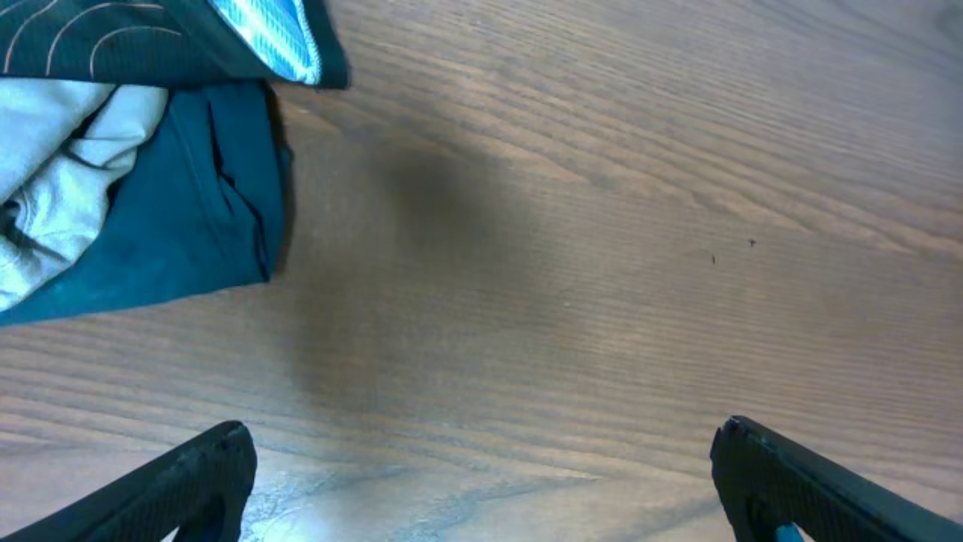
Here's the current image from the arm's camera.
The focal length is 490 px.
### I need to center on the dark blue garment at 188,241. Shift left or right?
left

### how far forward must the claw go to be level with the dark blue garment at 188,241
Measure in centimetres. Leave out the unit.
12.9

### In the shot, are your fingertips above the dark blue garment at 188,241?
no

